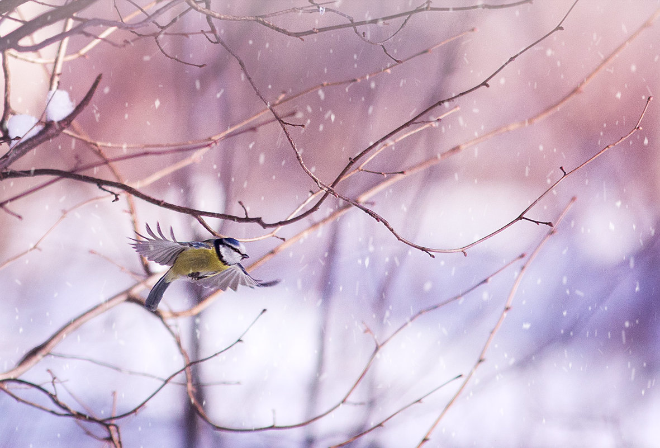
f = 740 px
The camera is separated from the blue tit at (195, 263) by 76.5 centimetres.
